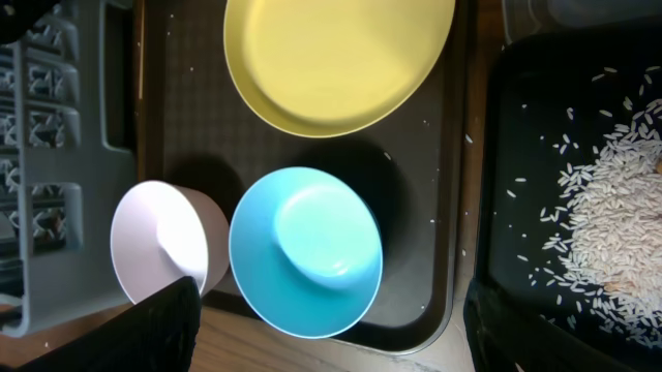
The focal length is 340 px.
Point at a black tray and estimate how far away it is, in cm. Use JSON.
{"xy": [545, 68], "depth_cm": 21.5}
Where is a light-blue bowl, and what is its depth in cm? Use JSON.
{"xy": [304, 230], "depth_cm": 28.0}
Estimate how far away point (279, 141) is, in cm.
29.0
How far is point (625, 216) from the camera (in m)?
0.202
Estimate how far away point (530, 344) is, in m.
0.066
